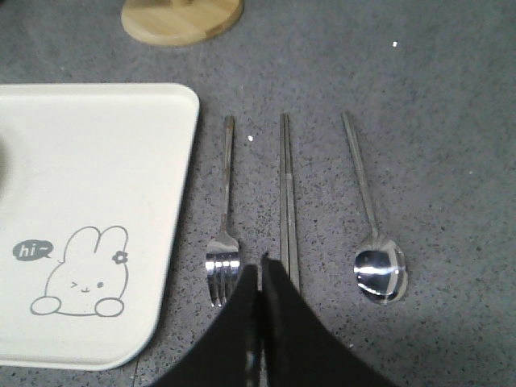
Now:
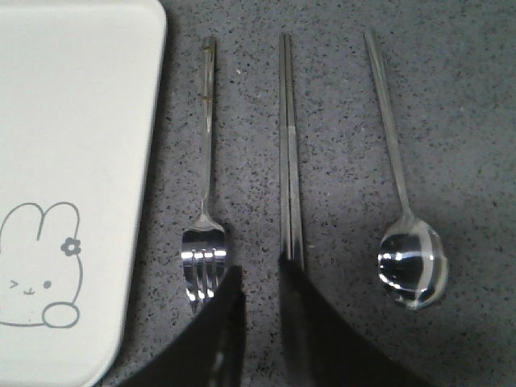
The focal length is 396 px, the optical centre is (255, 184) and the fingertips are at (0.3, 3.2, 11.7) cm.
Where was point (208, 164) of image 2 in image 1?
[226, 200]
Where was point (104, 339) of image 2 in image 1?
[142, 325]
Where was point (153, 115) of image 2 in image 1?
[187, 165]
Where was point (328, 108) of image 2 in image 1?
[316, 162]
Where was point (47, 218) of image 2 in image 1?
[103, 237]
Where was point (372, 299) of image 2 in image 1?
[351, 296]
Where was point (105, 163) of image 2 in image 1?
[149, 199]
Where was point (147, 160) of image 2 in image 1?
[181, 197]
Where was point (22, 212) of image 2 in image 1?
[84, 233]
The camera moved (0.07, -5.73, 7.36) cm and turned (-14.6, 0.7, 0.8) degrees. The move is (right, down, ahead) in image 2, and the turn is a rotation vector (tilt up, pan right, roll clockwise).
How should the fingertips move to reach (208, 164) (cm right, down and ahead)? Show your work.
Same point in image 1: (226, 200)
Lens distortion: small
With the camera's turn undone = (226, 200) rotated by (14.6, -0.7, -0.8) degrees = (220, 98)
Parallax in y = 98 − 164 = -66 px
Pixels from centre = 98 − 184 = -86 px
Depth = (focal length × move down − pixels from centre × move ahead) ÷ parallax = (396 × (-5.73) − (-86) × 7.36) ÷ (-66) = (-2269.08 − (-632.96)) ÷ (-66) = -1636.12 ÷ (-66) = 24.8 cm
Right of the camera = (x − centre x) × depth ÷ focal length = (208 − 255) × 24.8 ÷ 396 = -2.9 cm
Down from the camera = (y − centre y) × depth ÷ focal length = (164 − 184) × 24.8 ÷ 396 = -1.3 cm
Offset = (right, down, depth) − fingertips = (-2.9, -1.3, 24.8) − (0.3, 3.2, 11.7) = (-3.2, -4.5, 13.1) cm
Between the fingers? no
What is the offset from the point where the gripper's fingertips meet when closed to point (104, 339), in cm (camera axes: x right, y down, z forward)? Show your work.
Same point in image 1: (142, 325)
Lens distortion: small
With the camera's turn undone = (142, 325) rotated by (14.6, -0.7, -0.8) degrees = (144, 220)
Parallax in y = 220 − 339 = -119 px
Pixels from centre = 220 − 184 = 36 px
Depth = (focal length × move down − pixels from centre × move ahead) ÷ parallax = (396 × (-5.73) − 36 × 7.36) ÷ (-119) = (-2269.08 − 264.96) ÷ (-119) = -2534.04 ÷ (-119) = 21.3 cm
Right of the camera = (x − centre x) × depth ÷ focal length = (104 − 255) × 21.3 ÷ 396 = -8.1 cm
Down from the camera = (y − centre y) × depth ÷ focal length = (339 − 184) × 21.3 ÷ 396 = 8.3 cm
Offset = (right, down, depth) − fingertips = (-8.1, 8.3, 21.3) − (0.3, 3.2, 11.7) = (-8.4, 5.1, 9.6) cm
Between the fingers? no
